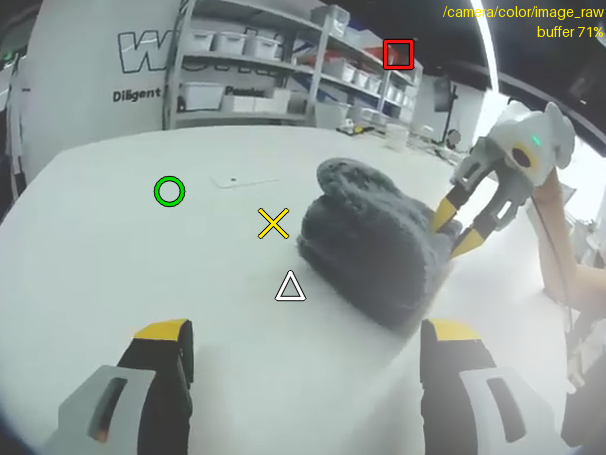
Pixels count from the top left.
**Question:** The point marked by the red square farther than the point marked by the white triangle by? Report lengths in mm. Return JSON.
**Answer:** {"value_mm": 3537}

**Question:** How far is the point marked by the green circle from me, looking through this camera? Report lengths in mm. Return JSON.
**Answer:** {"value_mm": 301}

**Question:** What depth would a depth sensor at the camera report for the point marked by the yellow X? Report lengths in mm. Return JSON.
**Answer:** {"value_mm": 273}

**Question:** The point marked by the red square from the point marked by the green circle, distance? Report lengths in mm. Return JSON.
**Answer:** {"value_mm": 5621}

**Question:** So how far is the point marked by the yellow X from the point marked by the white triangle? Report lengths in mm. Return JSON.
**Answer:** {"value_mm": 99}

